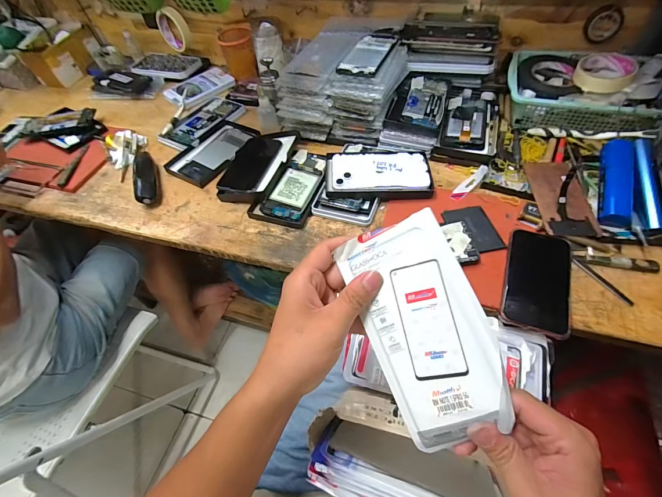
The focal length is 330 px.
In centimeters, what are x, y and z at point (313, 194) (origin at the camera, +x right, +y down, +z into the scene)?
(-2.8, -8.9, 54.8)

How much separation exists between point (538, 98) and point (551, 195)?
0.194 meters

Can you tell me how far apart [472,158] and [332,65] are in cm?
28.7

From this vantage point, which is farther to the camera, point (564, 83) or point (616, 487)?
point (616, 487)

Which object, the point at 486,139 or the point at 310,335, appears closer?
the point at 310,335

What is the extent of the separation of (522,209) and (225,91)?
26.35 inches

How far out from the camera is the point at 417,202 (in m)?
0.530

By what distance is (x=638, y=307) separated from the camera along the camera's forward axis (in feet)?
1.321

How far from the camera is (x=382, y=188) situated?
0.530 metres

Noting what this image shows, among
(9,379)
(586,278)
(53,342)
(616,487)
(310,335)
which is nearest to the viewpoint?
(310,335)

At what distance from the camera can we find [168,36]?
81.4cm

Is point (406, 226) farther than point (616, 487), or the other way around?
point (616, 487)

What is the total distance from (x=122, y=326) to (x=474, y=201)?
797 mm

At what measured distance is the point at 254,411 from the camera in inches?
10.04

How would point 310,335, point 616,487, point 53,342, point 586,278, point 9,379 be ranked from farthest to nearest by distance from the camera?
1. point 616,487
2. point 53,342
3. point 9,379
4. point 586,278
5. point 310,335

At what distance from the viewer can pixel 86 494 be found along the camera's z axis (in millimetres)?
1047

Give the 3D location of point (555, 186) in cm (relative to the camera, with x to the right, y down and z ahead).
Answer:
(33.9, -9.4, 50.0)

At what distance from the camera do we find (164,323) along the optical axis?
1.185 metres

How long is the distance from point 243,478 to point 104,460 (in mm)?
1173

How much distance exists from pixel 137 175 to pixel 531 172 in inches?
26.09

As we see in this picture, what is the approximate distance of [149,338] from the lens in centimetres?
114.4

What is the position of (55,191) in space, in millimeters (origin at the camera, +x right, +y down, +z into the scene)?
(-507, -104, 608)

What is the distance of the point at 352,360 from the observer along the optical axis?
425 millimetres
